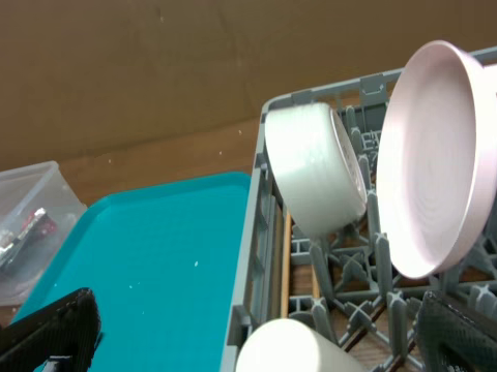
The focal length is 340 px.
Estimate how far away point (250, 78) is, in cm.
61.1
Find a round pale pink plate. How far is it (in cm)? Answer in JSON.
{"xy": [440, 145], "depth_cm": 27.5}
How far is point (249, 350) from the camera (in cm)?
20.4
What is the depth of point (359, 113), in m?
0.47
